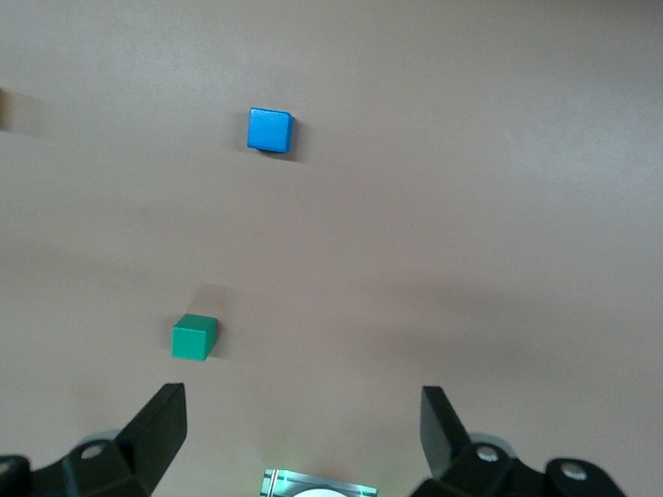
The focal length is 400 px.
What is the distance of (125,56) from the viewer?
533mm

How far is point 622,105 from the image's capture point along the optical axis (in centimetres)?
54.5

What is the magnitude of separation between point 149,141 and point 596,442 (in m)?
0.850

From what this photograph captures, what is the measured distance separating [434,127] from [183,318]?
458 mm

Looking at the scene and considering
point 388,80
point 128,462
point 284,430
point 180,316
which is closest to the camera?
point 128,462

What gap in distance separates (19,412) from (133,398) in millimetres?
193

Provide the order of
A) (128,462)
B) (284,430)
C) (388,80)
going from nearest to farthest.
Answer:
(128,462) < (388,80) < (284,430)

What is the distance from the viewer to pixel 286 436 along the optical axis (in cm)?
66.5

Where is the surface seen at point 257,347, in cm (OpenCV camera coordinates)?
(-12.0, 15.3, 62.8)

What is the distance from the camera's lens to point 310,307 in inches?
24.12

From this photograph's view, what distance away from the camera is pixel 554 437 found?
0.663 metres

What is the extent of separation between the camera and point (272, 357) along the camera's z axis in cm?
63.2

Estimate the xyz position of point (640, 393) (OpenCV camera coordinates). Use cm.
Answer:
(49.8, 23.4, 64.5)

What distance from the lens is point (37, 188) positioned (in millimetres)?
573

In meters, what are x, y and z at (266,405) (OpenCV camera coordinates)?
(-0.110, 0.253, 0.651)

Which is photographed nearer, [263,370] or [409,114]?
[409,114]

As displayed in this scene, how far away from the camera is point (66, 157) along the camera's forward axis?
1.848ft

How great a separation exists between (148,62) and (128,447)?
55.7 centimetres

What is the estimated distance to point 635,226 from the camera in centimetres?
58.2

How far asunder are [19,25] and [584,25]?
0.744 m

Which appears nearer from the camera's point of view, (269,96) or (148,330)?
(269,96)

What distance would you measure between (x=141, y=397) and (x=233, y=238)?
0.312m
